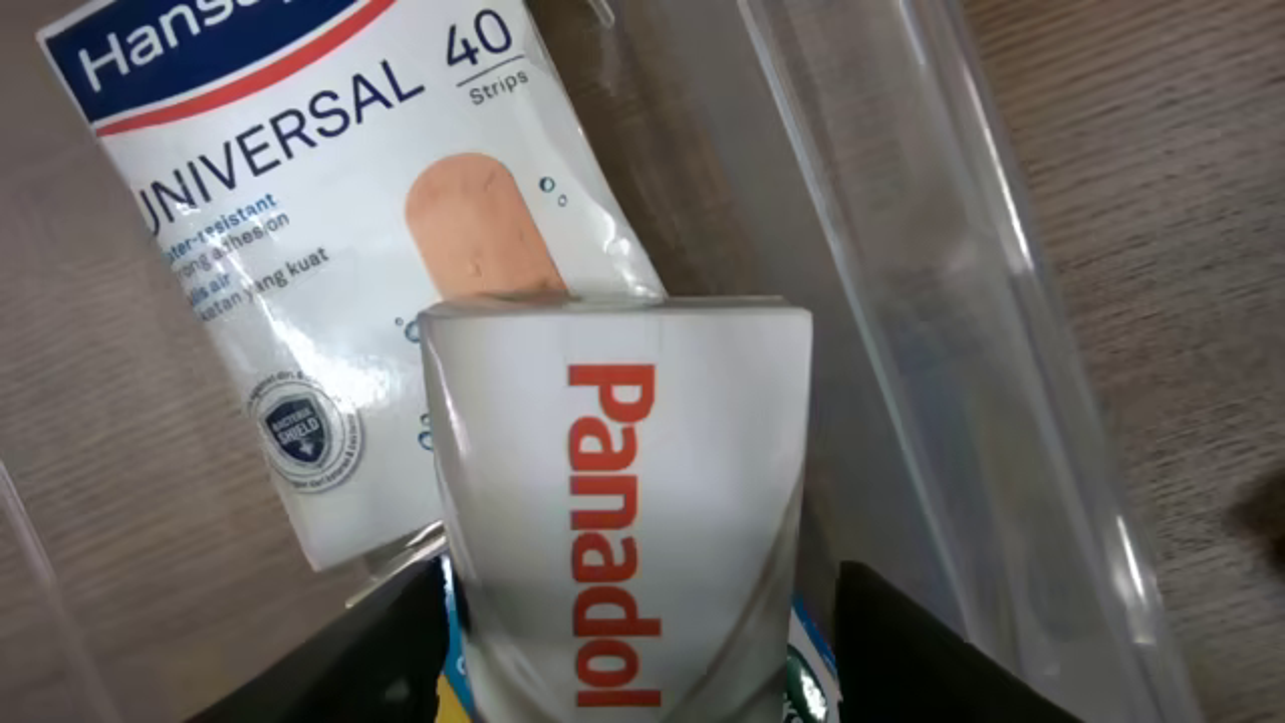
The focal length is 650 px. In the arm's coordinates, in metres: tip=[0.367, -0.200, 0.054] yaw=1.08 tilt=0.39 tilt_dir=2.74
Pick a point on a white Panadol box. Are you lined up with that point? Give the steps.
White Panadol box: pixel (613, 523)
Where the gripper would land: (638, 594)
Error right in the image: about -0.002 m
Error up in the image: about 0.015 m
Image right, in the arm's axes = (cos(yaw), sin(yaw)) = (cos(1.08), sin(1.08)) = (0.471, 0.882)
Image up, in the arm's axes = (-sin(yaw), cos(yaw)) = (-0.882, 0.471)
Move = error right * image right + error up * image up = -0.002 * (0.471, 0.882) + 0.015 * (-0.882, 0.471) = (-0.014, 0.005) m
Target = tip + move = (0.367, -0.200) + (-0.014, 0.005) = (0.353, -0.195) m
Length of the move = sqrt((-0.014)^2 + 0.005^2) = 0.015 m
Lined up (within 0.02 m)? 0.015 < 0.02, so yes
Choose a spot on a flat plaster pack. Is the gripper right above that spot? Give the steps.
Flat plaster pack: pixel (304, 260)
Where the gripper would land: (638, 594)
Error right in the image: about -0.055 m
Error up in the image: about 0.049 m
Image right, in the arm's axes = (cos(yaw), sin(yaw)) = (cos(1.08), sin(1.08)) = (0.471, 0.882)
Image up, in the arm's axes = (-sin(yaw), cos(yaw)) = (-0.882, 0.471)
Move = error right * image right + error up * image up = -0.055 * (0.471, 0.882) + 0.049 * (-0.882, 0.471) = (-0.069, -0.025) m
Target = tip + move = (0.367, -0.200) + (-0.069, -0.025) = (0.298, -0.225) m
Length of the move = sqrt((-0.069)^2 + (-0.025)^2) = 0.073 m
Lined up (within 0.02 m)? 0.073 >= 0.02, so no
